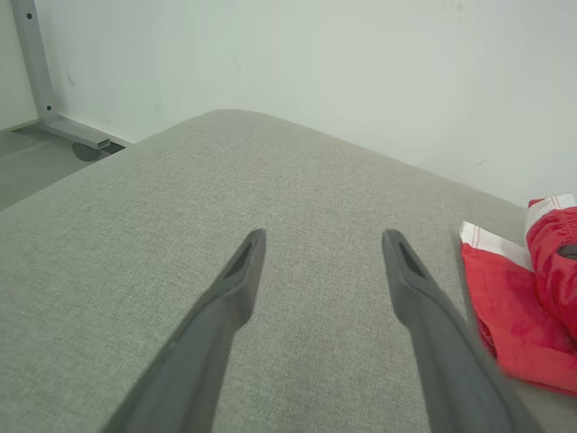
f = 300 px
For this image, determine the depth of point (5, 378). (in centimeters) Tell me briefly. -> The distance between the lens and point (5, 378) is 14.9 centimeters.
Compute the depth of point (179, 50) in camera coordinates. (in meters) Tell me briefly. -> Point (179, 50) lies at roughly 0.637 meters from the camera.
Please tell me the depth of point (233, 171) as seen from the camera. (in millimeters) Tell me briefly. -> The depth of point (233, 171) is 309 millimeters.
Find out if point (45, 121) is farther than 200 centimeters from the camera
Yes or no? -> No
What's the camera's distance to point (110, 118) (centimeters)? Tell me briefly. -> Looking through the camera, point (110, 118) is about 78.7 centimeters away.
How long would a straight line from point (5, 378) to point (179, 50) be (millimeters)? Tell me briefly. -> Point (179, 50) lies at a distance from point (5, 378) of about 664 millimeters.
